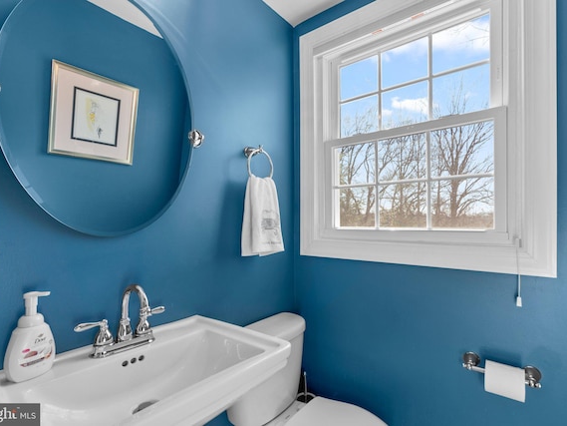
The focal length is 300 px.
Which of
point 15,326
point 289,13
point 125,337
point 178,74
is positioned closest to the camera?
point 15,326

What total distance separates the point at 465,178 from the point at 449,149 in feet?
0.47

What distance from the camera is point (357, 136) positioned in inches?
59.2

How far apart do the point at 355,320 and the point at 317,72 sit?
4.20 ft

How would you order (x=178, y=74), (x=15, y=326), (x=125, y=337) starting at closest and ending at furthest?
(x=15, y=326) < (x=125, y=337) < (x=178, y=74)

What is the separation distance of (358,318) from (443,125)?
3.09ft

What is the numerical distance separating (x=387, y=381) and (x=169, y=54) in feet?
5.23

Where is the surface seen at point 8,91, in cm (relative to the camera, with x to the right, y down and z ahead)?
(-68, -30, 77)

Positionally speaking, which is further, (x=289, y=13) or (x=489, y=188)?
(x=289, y=13)

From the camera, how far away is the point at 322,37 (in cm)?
155

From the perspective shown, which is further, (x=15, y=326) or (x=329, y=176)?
(x=329, y=176)

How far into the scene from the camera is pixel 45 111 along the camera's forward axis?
821mm

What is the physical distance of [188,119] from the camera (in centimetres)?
115

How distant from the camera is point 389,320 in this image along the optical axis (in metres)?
1.35

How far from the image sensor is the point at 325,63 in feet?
5.27

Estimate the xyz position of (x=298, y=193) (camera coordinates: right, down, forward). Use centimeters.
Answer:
(8, -11, 166)

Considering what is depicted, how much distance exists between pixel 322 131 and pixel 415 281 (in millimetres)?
865

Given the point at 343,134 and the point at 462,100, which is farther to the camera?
the point at 343,134

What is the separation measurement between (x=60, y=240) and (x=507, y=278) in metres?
1.45

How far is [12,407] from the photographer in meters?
0.66

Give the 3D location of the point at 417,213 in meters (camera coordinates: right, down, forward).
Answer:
(0.59, 0.00, 1.34)

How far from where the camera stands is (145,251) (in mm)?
1047

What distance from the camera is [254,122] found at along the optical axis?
145 cm
